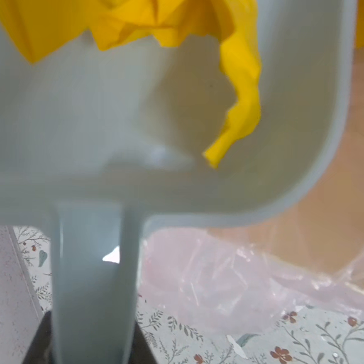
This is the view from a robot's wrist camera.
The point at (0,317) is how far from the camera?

0.466 m

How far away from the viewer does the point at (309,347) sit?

0.386 m

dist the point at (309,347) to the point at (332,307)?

0.052 m

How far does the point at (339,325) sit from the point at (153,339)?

0.223 m

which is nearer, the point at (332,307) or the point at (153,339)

the point at (332,307)

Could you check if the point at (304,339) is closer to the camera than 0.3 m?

no

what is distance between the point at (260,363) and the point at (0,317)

0.432 m

